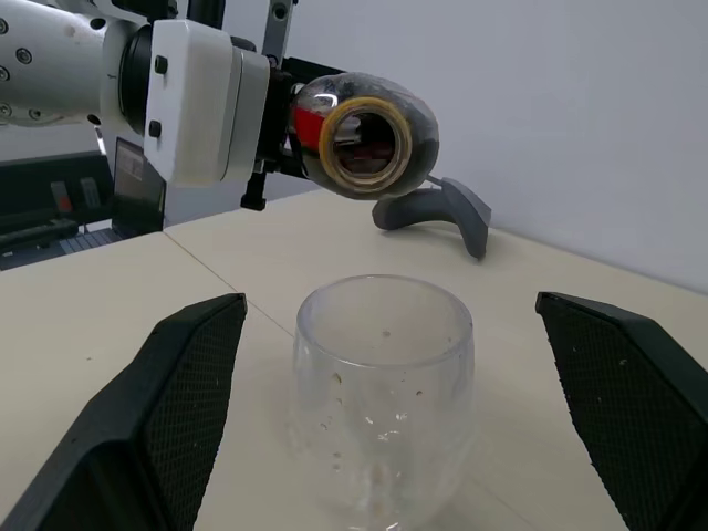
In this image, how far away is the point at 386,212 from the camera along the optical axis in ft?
2.046

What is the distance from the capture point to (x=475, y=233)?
566 millimetres

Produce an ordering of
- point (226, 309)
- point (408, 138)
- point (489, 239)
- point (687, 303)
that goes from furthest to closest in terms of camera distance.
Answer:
point (489, 239) → point (687, 303) → point (408, 138) → point (226, 309)

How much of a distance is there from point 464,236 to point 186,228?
419mm

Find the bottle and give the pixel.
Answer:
[365,135]

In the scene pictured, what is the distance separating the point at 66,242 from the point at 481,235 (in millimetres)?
846

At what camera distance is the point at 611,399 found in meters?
0.074

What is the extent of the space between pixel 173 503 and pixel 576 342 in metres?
0.077

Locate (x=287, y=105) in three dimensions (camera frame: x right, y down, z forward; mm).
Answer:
(-24, -63, 172)

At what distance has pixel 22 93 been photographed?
0.185 metres

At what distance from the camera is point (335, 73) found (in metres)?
0.179

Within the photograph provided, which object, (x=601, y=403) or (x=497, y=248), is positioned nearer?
(x=601, y=403)

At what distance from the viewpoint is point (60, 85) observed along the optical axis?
183 mm

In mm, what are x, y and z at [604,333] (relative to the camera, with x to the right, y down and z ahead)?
(46, 12, 77)

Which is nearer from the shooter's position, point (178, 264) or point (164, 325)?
point (164, 325)

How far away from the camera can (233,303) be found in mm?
94

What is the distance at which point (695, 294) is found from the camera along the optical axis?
0.498 meters
